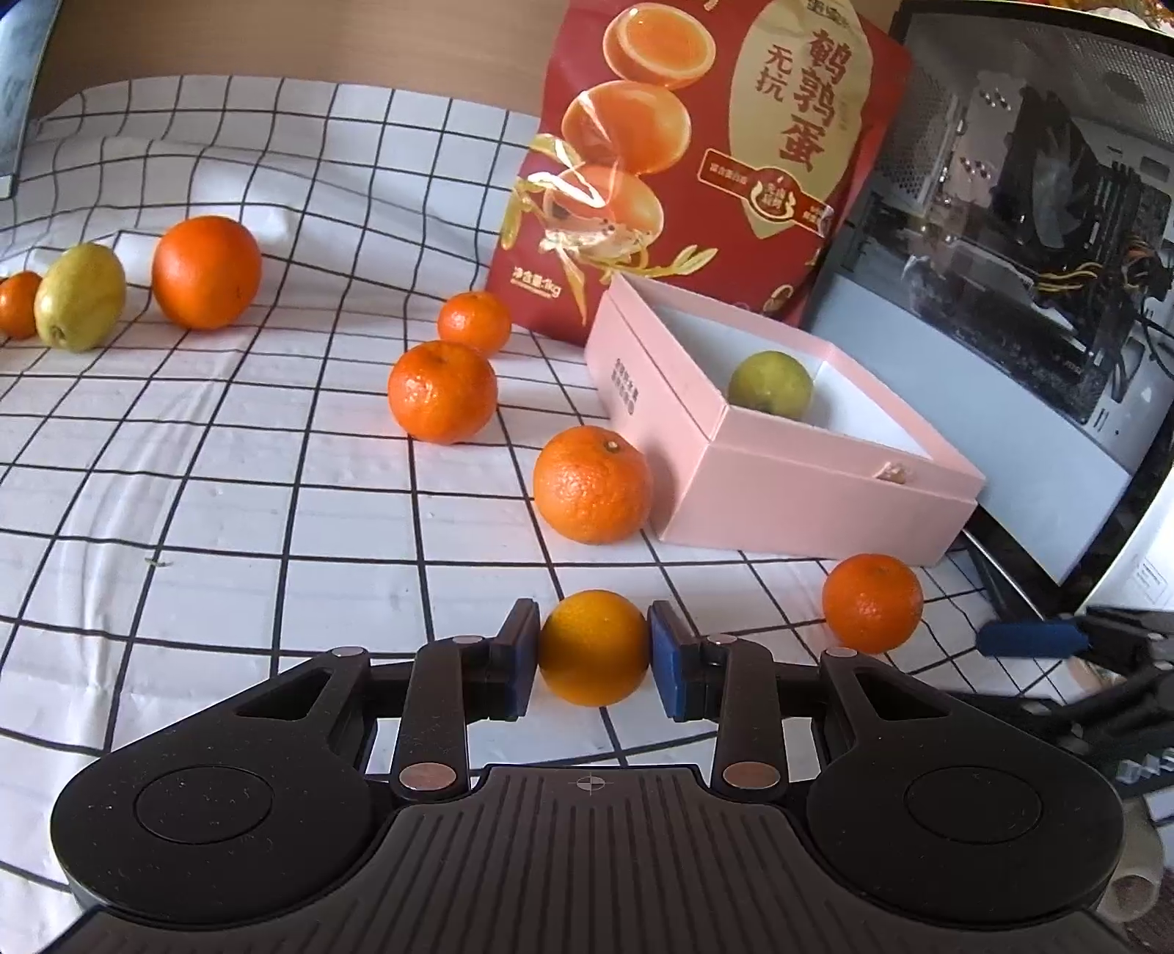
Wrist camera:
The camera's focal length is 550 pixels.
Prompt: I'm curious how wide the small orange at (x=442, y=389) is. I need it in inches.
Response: about 1.9 inches

